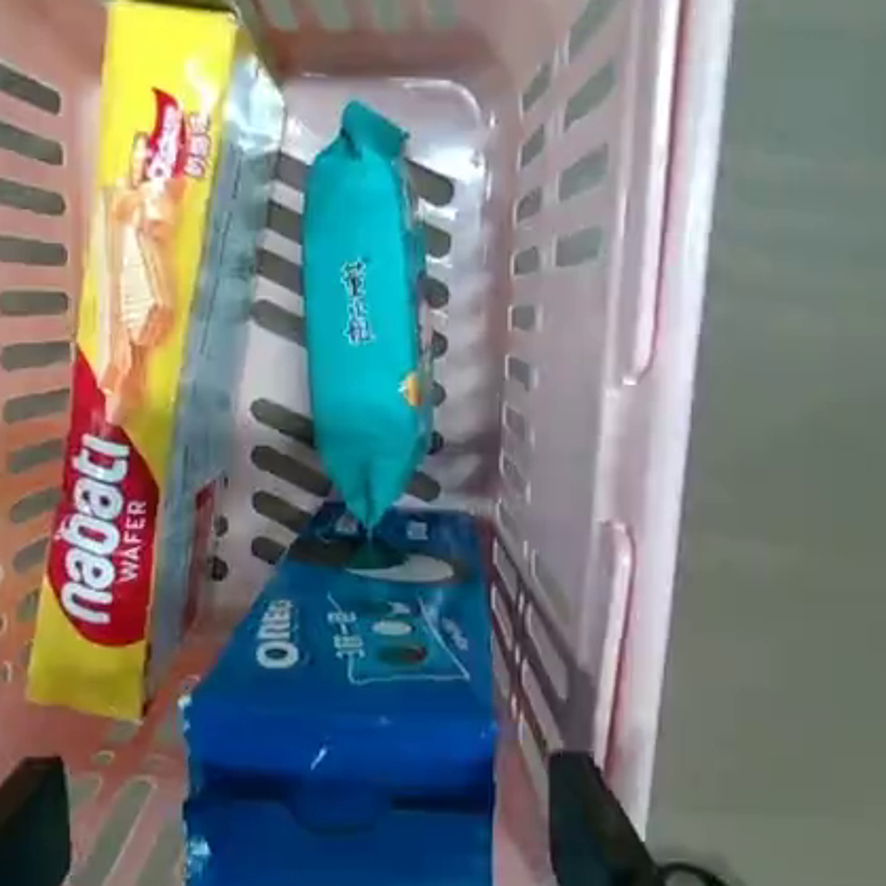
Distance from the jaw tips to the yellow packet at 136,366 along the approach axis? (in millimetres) It's 67 millimetres.
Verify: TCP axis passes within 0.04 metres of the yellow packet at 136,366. no
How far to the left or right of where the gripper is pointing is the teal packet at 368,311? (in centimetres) 1.1 centimetres to the right to line up with the teal packet at 368,311.
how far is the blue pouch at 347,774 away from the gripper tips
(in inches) roughly 0.3 inches
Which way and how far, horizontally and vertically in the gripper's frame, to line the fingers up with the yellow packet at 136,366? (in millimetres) To center the yellow packet at 136,366 on the tool axis, the gripper moves 50 millimetres to the left and 75 millimetres up.
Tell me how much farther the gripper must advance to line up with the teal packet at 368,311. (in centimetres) 11.4 centimetres more.
